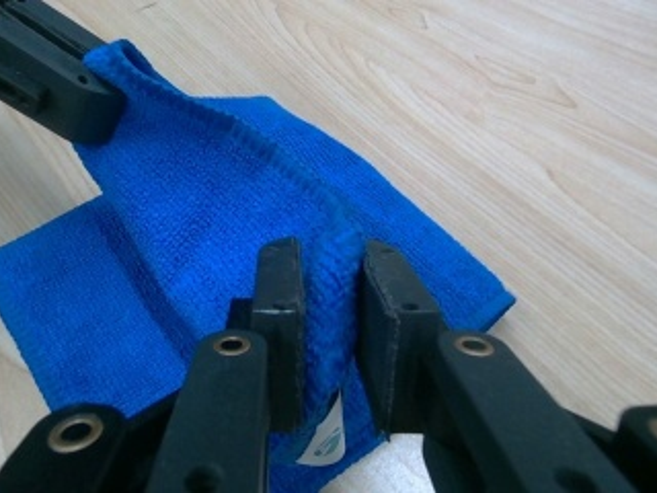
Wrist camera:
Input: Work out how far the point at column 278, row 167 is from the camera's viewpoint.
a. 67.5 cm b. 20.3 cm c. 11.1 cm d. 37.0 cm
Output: c
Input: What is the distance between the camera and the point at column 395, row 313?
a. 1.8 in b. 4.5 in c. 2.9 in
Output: c
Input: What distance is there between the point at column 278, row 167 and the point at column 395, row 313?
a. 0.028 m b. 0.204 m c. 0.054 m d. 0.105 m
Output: c
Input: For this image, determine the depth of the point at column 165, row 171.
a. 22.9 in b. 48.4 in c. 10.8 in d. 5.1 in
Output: d
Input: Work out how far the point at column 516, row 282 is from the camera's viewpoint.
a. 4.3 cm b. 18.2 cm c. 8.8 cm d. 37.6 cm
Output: b
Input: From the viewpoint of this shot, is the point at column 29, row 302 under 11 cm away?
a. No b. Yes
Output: a
